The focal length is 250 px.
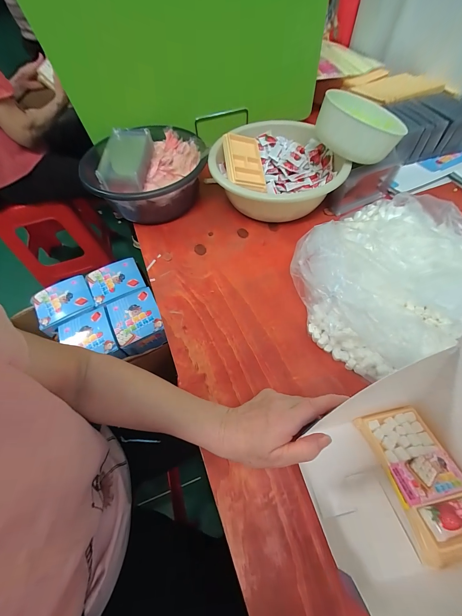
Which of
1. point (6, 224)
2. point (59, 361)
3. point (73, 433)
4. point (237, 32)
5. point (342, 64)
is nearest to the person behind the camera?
point (73, 433)

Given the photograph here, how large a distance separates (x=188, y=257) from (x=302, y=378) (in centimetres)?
31.5

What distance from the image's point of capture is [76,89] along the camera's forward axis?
483 millimetres

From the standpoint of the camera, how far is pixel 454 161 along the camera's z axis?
24.34 inches

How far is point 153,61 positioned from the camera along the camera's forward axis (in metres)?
0.291

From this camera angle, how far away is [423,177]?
58.6 centimetres

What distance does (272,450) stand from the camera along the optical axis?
0.884 feet

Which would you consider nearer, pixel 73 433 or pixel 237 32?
pixel 73 433

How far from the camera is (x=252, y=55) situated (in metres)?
0.499

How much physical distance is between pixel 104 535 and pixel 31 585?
0.554ft

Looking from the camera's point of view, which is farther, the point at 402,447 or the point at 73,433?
the point at 402,447

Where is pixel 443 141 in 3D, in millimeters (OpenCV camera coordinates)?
(496, -390, 591)

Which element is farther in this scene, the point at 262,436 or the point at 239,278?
the point at 239,278

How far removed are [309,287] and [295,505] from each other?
11.61 inches

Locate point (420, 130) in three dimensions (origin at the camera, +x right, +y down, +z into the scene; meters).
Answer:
(0.418, -0.391, 0.558)

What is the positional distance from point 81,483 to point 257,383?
240 mm

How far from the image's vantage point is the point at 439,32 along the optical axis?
76.0 cm

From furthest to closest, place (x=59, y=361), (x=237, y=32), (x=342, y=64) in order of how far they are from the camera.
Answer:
(x=342, y=64)
(x=237, y=32)
(x=59, y=361)

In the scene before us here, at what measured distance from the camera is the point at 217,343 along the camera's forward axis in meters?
0.424

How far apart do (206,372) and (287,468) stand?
171 mm

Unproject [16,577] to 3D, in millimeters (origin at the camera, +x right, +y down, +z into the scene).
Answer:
(-149, 187, 175)

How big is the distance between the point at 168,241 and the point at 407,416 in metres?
0.504

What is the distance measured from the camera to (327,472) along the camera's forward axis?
314mm
